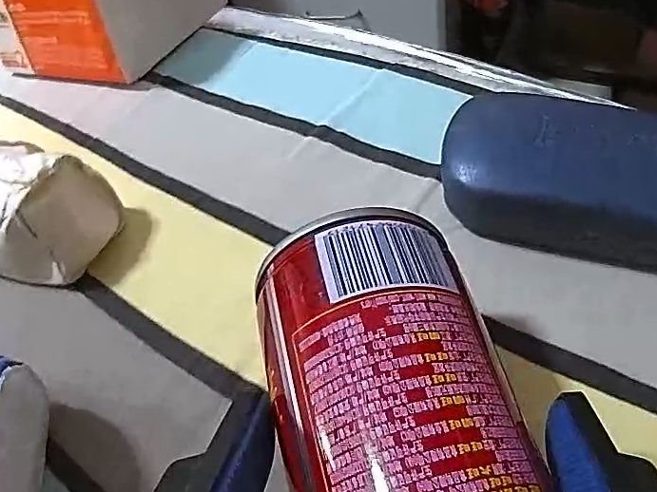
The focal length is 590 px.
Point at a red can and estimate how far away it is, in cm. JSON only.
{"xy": [419, 482], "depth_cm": 9.5}
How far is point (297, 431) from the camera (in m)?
0.109
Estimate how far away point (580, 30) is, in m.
0.964
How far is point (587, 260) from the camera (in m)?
0.183
